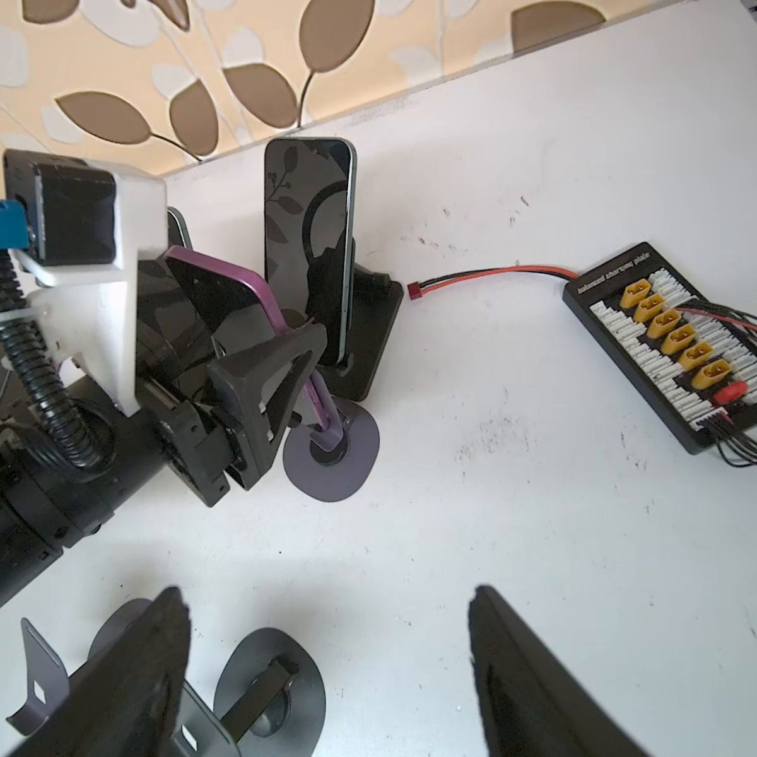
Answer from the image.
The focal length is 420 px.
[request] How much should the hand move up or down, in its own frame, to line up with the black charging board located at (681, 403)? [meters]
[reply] down: 0.054 m
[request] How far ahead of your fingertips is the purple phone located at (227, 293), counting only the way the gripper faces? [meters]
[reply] 0.141 m
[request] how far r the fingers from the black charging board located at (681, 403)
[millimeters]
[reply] 297 mm
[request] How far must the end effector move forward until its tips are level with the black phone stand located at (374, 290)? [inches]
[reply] 12.8 in
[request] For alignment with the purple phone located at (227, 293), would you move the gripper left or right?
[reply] left
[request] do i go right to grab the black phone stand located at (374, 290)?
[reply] yes
